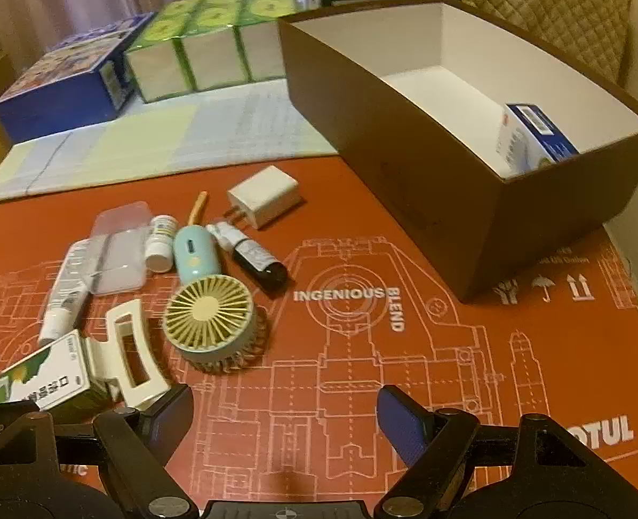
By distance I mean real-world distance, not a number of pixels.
need distance the point at (609, 215) to the point at (243, 493)
A rough figure will do.

about 15 inches

need distance the point at (431, 454) to the point at (576, 185)
A rough figure will do.

about 9 inches

need distance the point at (39, 240) to the point at (425, 199)
A rough figure will do.

about 16 inches

Which one's nearer, the point at (32, 175) or the point at (609, 215)?

the point at (609, 215)

depth of the point at (39, 240)
A rough figure will do.

about 15 inches

Give me the range from the camera to the point at (425, 199). A rough figure will do.

about 11 inches

Can you tell me which is farther away, the point at (576, 185) or the point at (431, 454)?

the point at (576, 185)

Are the camera and the point at (243, 493) less than 6.4 inches apart? Return a boolean.

false

